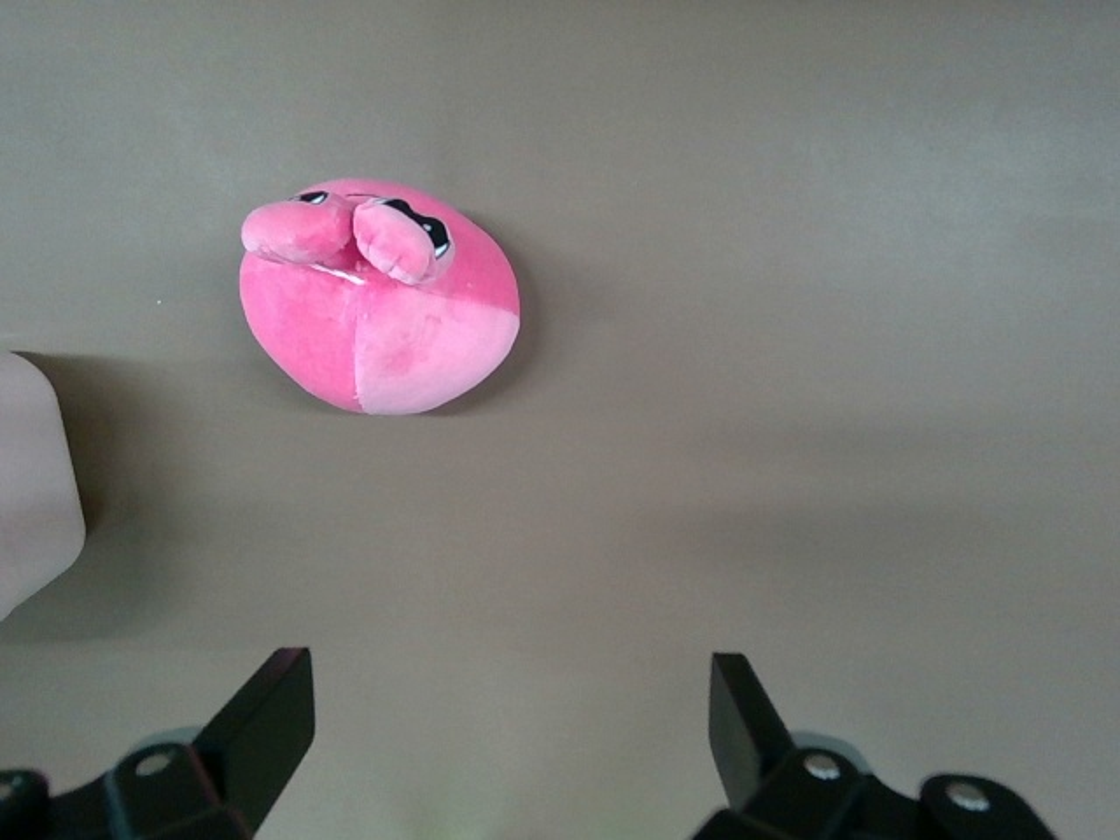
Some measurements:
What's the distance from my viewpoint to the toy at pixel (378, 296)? 40.2 cm or so.
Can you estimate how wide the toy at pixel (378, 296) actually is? I'd estimate 18.0 cm.
